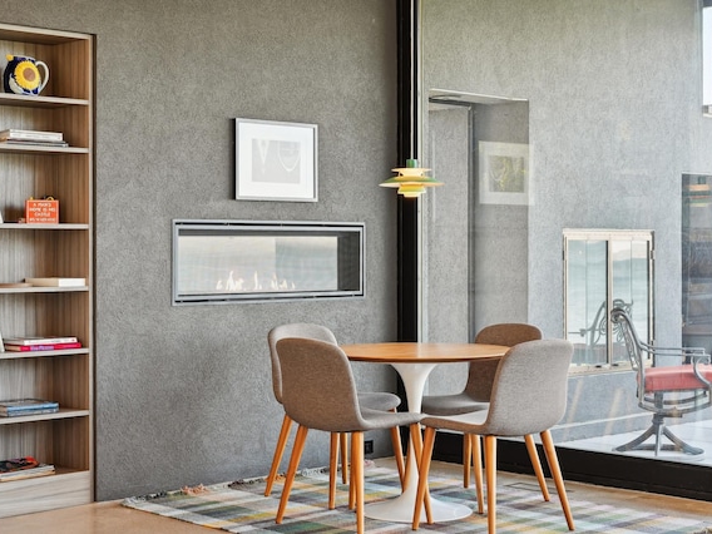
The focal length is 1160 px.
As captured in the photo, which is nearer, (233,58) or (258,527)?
(258,527)

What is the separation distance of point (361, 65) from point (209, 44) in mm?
1033

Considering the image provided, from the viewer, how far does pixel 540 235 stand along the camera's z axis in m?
6.04

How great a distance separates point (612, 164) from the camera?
5.74 meters

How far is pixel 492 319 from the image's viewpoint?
20.7ft

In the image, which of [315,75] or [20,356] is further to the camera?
[315,75]

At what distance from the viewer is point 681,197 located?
547 centimetres

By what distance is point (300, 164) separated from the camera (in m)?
6.24

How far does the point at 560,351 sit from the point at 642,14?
6.23 feet

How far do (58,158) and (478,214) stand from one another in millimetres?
2258

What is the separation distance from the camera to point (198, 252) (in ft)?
19.3

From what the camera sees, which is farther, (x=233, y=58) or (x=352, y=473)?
(x=233, y=58)

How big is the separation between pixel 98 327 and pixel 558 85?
8.52ft

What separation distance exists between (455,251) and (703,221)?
1.55 meters

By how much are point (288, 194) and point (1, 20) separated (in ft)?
5.78

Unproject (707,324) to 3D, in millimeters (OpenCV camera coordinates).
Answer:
(1611, 261, 5340)

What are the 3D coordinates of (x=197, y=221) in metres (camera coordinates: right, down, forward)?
(-0.79, -0.23, 5.79)

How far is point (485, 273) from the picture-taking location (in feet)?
20.8

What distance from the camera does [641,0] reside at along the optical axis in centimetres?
563

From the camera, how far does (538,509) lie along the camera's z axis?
523 centimetres

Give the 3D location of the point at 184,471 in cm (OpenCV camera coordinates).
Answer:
(-85, 102, 578)
